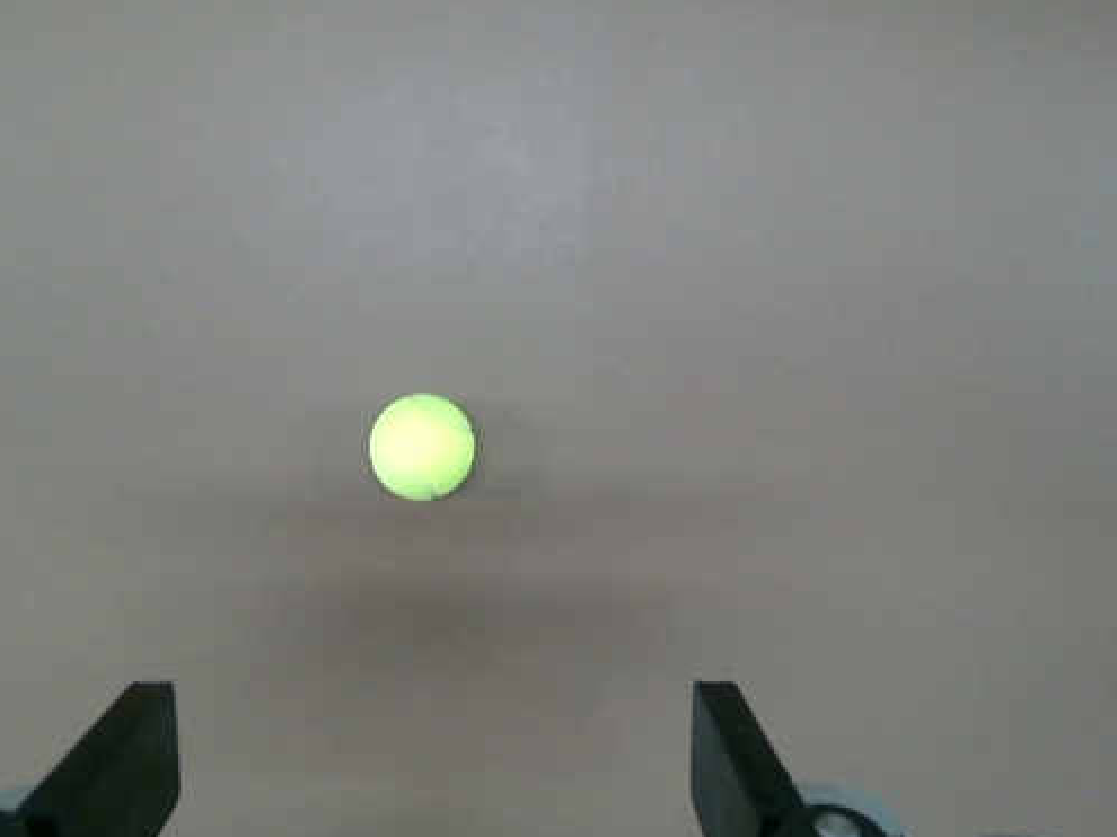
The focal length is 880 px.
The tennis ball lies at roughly 53.7 cm from the camera.
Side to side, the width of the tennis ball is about 6.8 cm.
